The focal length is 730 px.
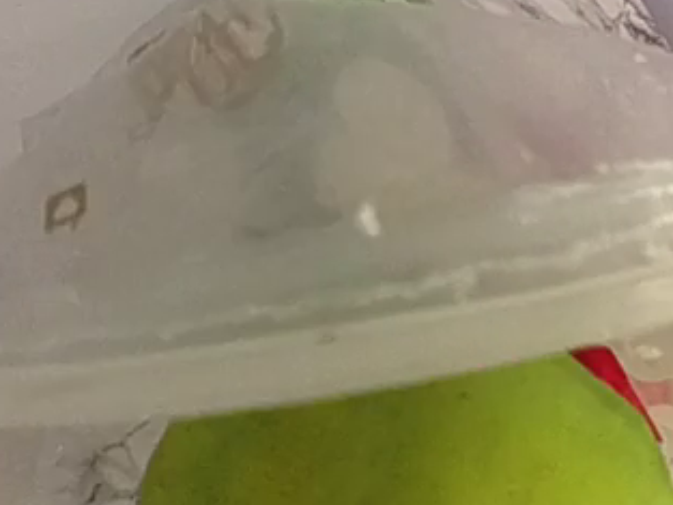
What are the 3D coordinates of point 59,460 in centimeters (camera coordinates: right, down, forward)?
(-6.9, 5.1, 16.5)

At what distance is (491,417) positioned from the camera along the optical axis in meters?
0.07

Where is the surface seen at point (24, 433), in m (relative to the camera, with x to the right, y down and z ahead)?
(-0.076, 0.044, 0.163)

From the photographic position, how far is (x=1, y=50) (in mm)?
196

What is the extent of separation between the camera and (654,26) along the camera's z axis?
0.55 metres

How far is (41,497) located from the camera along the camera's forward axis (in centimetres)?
15.9

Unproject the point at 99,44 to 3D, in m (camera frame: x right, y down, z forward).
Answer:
(-0.077, -0.066, 0.219)

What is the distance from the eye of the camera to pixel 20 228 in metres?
0.18

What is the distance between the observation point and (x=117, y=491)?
0.561 ft

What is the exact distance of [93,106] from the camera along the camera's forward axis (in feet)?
0.68

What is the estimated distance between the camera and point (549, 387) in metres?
0.07

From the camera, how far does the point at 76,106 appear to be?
205mm
